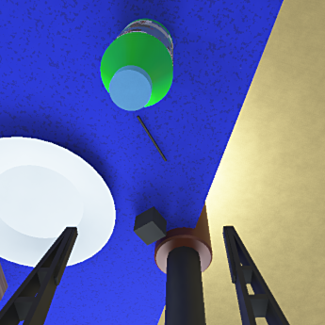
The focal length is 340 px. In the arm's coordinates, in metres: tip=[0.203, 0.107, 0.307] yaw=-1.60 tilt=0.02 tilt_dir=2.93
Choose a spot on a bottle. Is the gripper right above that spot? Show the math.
Bottle: at (136, 61)
Spot straight below the gripper: (165, 69)
Offset right in the picture ≈ -0.018 m
Offset up in the picture ≈ 0.040 m
Picture right, in the arm's axes = (cos(yaw), sin(yaw)) = (cos(-1.60), sin(-1.60)) = (-0.029, -1.000)
Picture up, in the arm's axes = (-sin(yaw), cos(yaw)) = (1.000, -0.029)
Move = offset right * picture right + offset up * picture up = -0.018 * (-0.029, -1.000) + 0.040 * (1.000, -0.029) = (0.041, 0.017) m
Goal = tip + move = (0.203, 0.107) + (0.041, 0.017) = (0.244, 0.124) m
Length of the move = sqrt(0.041^2 + 0.017^2) = 0.044 m
Lined up (within 0.02 m)? 0.044 >= 0.02, so no
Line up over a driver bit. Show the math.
Driver bit: at (152, 137)
Spot straight below the gripper: (165, 69)
Offset right in the picture ≈ -0.018 m
Offset up in the picture ≈ -0.087 m
Picture right, in the arm's axes = (cos(yaw), sin(yaw)) = (cos(-1.60), sin(-1.60)) = (-0.029, -1.000)
Picture up, in the arm's axes = (-sin(yaw), cos(yaw)) = (1.000, -0.029)
Move = offset right * picture right + offset up * picture up = -0.018 * (-0.029, -1.000) + (-0.087) * (1.000, -0.029) = (-0.086, 0.021) m
Goal = tip + move = (0.203, 0.107) + (-0.086, 0.021) = (0.117, 0.128) m
Length of the move = sqrt((-0.086)^2 + 0.021^2) = 0.089 m
Lined up to begin with (within 0.02 m)? 0.089 >= 0.02, so no
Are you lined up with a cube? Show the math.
Cube: at (150, 226)
Spot straight below the gripper: (165, 69)
Offset right in the picture ≈ -0.023 m
Offset up in the picture ≈ -0.208 m
Picture right, in the arm's axes = (cos(yaw), sin(yaw)) = (cos(-1.60), sin(-1.60)) = (-0.029, -1.000)
Picture up, in the arm's axes = (-sin(yaw), cos(yaw)) = (1.000, -0.029)
Move = offset right * picture right + offset up * picture up = -0.023 * (-0.029, -1.000) + (-0.208) * (1.000, -0.029) = (-0.207, 0.029) m
Goal = tip + move = (0.203, 0.107) + (-0.207, 0.029) = (-0.004, 0.136) m
Length of the move = sqrt((-0.207)^2 + 0.029^2) = 0.209 m
Lined up (within 0.02 m)? 0.209 >= 0.02, so no
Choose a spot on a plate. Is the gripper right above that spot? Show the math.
Plate: at (30, 200)
Spot straight below the gripper: (165, 69)
Offset right in the picture ≈ -0.192 m
Offset up in the picture ≈ -0.185 m
Picture right, in the arm's axes = (cos(yaw), sin(yaw)) = (cos(-1.60), sin(-1.60)) = (-0.029, -1.000)
Picture up, in the arm's axes = (-sin(yaw), cos(yaw)) = (1.000, -0.029)
Move = offset right * picture right + offset up * picture up = -0.192 * (-0.029, -1.000) + (-0.185) * (1.000, -0.029) = (-0.179, 0.197) m
Goal = tip + move = (0.203, 0.107) + (-0.179, 0.197) = (0.024, 0.304) m
Length of the move = sqrt((-0.179)^2 + 0.197^2) = 0.266 m
Lined up (within 0.02 m)? 0.266 >= 0.02, so no
